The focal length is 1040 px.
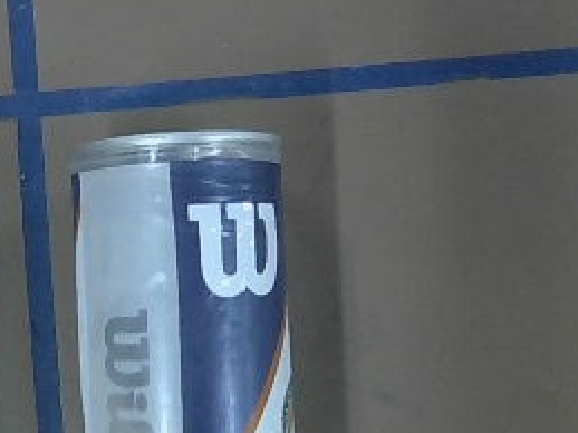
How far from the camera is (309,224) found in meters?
0.41

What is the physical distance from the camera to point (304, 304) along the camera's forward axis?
0.41 m

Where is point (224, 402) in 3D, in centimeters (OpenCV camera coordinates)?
(-2.1, 6.0, 33.0)

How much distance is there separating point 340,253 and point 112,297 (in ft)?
0.36

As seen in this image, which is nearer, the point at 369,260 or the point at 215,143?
the point at 215,143

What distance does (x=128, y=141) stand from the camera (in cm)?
33.3

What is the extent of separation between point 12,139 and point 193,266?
0.11 meters

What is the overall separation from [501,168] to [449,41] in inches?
2.11

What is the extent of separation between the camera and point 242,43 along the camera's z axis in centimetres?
41.0

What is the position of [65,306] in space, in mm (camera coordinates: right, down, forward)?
(-86, 35, 394)

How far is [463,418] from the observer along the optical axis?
0.41 meters

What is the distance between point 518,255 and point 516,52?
8.0 cm

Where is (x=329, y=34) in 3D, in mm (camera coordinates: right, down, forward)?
(15, -71, 415)

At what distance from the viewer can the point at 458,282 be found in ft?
1.36

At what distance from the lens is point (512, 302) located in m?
0.42

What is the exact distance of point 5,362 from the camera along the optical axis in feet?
1.28

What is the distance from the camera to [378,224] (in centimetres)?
41.3

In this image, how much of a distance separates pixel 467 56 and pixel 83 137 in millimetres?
153

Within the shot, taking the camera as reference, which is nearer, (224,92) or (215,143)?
(215,143)

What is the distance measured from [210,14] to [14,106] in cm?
8.5

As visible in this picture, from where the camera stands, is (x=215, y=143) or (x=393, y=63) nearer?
(x=215, y=143)
